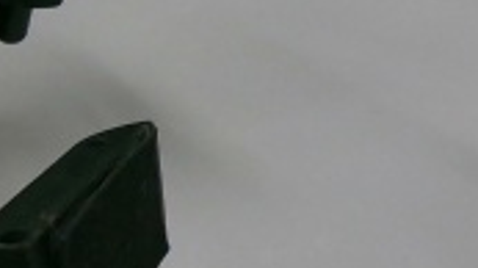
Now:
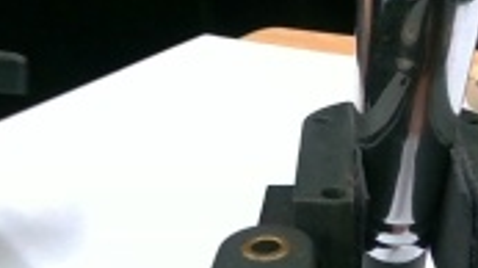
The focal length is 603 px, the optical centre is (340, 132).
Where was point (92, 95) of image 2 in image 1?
out of view
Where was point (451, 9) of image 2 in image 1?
moved
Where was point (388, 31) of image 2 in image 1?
moved
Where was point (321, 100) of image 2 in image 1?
out of view
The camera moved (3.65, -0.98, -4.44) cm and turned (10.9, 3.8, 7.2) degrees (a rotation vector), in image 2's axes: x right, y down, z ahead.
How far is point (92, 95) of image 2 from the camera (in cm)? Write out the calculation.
Match in image 1: out of view, so can't triangulate
Depth ~ 58.8 cm
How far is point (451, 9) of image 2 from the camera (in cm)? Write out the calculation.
Match in image 1: it moved, so can't triangulate
Depth ~ 7.6 cm
